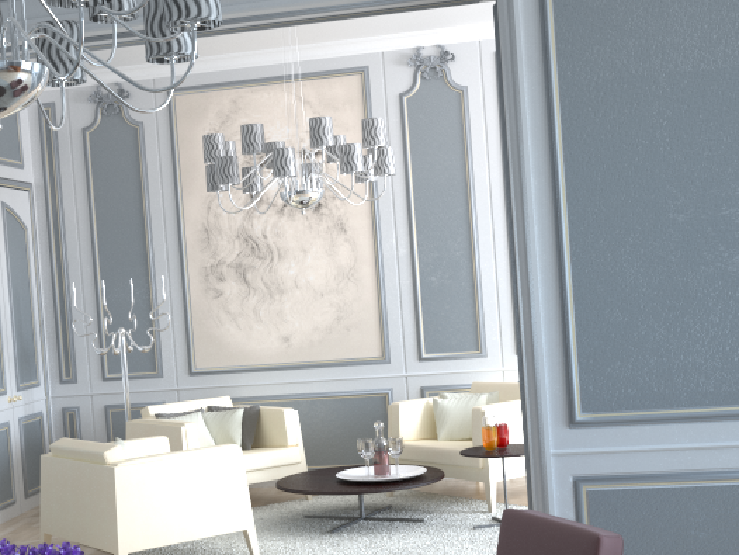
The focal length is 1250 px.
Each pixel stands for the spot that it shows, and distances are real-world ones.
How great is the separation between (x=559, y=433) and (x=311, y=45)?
427 cm

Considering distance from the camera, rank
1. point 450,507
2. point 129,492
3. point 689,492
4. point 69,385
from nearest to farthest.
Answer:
point 689,492 → point 129,492 → point 450,507 → point 69,385

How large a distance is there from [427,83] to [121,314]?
2.43 metres

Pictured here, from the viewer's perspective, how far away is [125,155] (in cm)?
796

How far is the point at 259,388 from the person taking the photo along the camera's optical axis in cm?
788

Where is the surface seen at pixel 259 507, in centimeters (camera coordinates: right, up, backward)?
(-63, -132, -708)

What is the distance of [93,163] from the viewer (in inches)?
314

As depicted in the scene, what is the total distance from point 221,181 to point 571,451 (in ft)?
8.86

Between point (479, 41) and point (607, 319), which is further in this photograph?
point (479, 41)

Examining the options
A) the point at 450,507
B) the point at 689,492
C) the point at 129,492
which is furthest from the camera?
the point at 450,507

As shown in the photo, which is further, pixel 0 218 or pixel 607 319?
pixel 0 218

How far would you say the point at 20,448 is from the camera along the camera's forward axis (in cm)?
747

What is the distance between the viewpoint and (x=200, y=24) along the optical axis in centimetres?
247

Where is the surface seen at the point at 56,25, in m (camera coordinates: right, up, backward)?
(-0.74, 0.59, -2.90)

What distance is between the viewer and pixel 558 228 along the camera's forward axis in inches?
160

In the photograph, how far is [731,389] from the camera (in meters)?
4.02

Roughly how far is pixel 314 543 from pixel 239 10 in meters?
2.85

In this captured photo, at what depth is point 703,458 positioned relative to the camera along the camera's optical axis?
4.03 m

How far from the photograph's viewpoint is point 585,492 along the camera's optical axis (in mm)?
4073

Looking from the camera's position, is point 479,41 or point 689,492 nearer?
point 689,492

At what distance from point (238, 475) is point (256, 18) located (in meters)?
2.27

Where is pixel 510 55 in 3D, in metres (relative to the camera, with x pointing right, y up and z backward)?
(0.45, 0.71, -4.10)

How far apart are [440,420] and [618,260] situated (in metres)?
3.22
